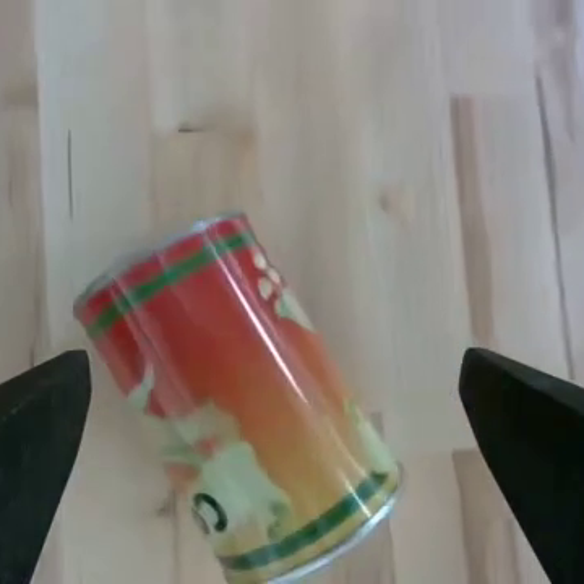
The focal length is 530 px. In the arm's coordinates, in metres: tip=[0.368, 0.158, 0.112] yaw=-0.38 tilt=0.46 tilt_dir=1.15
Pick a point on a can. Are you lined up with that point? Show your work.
Can: at (279, 463)
Going straight down, the gripper lands at: (272, 368)
Offset right in the image ~ 0.002 m
Offset up in the image ~ -0.026 m
Image right, in the arm's axes = (cos(yaw), sin(yaw)) = (cos(-0.38), sin(-0.38)) = (0.929, -0.371)
Image up, in the arm's axes = (-sin(yaw), cos(yaw)) = (0.371, 0.929)
Move = offset right * image right + offset up * image up = 0.002 * (0.929, -0.371) + (-0.026) * (0.371, 0.929) = (-0.008, -0.025) m
New position = tip + move = (0.368, 0.158) + (-0.008, -0.025) = (0.360, 0.133) m
Length of the move = sqrt((-0.008)**2 + (-0.025)**2) = 0.026 m
Lined up (within 0.02 m)? 0.026 >= 0.02, so no
